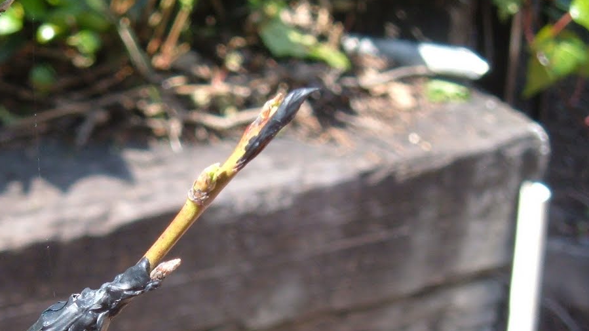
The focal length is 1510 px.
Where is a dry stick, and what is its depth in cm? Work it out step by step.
Position in the image: (228, 168)
Opposite edges: (147, 258), (302, 88)
Size in the image = sqrt((302 - 147)**2 + (258 - 88)**2) = 230 px
True size ~ 6.8 cm
Depth = focal length * true size / size in the image = 1510 * 6.8 / 230 = 44.6 cm
